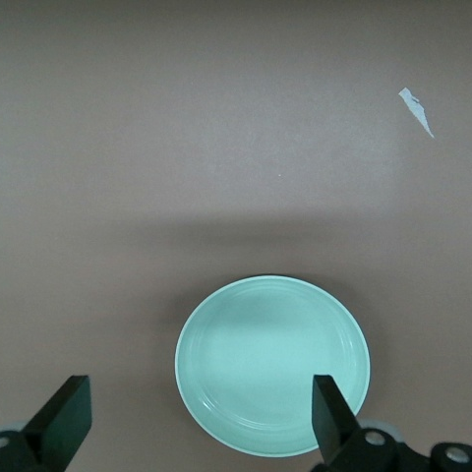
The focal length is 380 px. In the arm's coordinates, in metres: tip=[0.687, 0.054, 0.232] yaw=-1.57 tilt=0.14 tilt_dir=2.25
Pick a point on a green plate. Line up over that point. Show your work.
Green plate: pixel (269, 363)
Spot straight below the gripper: (240, 260)
Gap right in the picture ≈ 0.031 m
Gap up in the picture ≈ -0.112 m
Picture right, in the arm's axes = (cos(yaw), sin(yaw)) = (cos(-1.57), sin(-1.57)) = (0.001, -1.000)
Picture up, in the arm's axes = (-sin(yaw), cos(yaw)) = (1.000, 0.001)
Move = gap right * picture right + gap up * picture up = 0.031 * (0.001, -1.000) + (-0.112) * (1.000, 0.001) = (-0.112, -0.031) m
Target = tip + move = (0.687, 0.054) + (-0.112, -0.031) = (0.575, 0.023) m
Length of the move = sqrt((-0.112)^2 + (-0.031)^2) = 0.116 m
Lined up already (within 0.02 m)? 0.116 >= 0.02, so no
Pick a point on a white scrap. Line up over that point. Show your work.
White scrap: pixel (416, 108)
Spot straight below the gripper: (240, 260)
Gap right in the picture ≈ 0.169 m
Gap up in the picture ≈ 0.147 m
Picture right, in the arm's axes = (cos(yaw), sin(yaw)) = (cos(-1.57), sin(-1.57)) = (0.001, -1.000)
Picture up, in the arm's axes = (-sin(yaw), cos(yaw)) = (1.000, 0.001)
Move = gap right * picture right + gap up * picture up = 0.169 * (0.001, -1.000) + 0.147 * (1.000, 0.001) = (0.147, -0.169) m
Target = tip + move = (0.687, 0.054) + (0.147, -0.169) = (0.834, -0.115) m
Length of the move = sqrt(0.147^2 + (-0.169)^2) = 0.224 m
Lined up already (within 0.02 m)? 0.224 >= 0.02, so no
